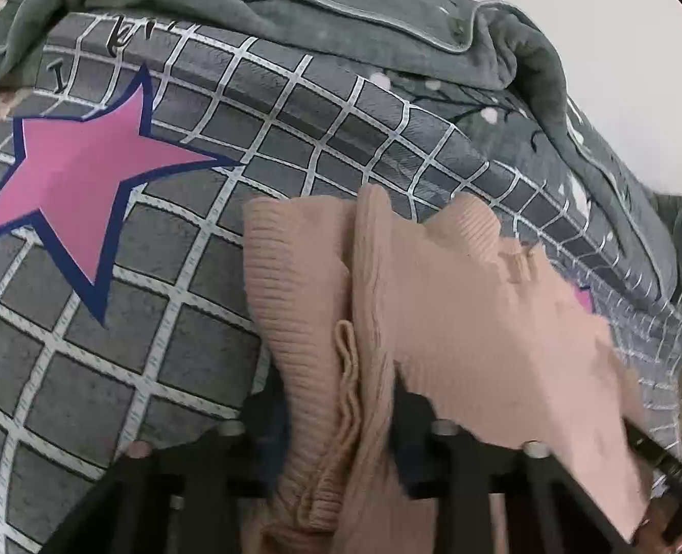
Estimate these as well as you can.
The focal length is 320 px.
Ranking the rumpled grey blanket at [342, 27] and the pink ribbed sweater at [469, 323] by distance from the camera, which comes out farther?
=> The rumpled grey blanket.
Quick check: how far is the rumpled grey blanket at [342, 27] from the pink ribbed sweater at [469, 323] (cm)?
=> 24.4 cm.
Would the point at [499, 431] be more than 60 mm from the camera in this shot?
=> Yes.
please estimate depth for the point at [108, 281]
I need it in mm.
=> 102 mm.
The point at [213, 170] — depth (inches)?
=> 6.2 in.
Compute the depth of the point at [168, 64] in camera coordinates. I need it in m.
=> 0.152 m.
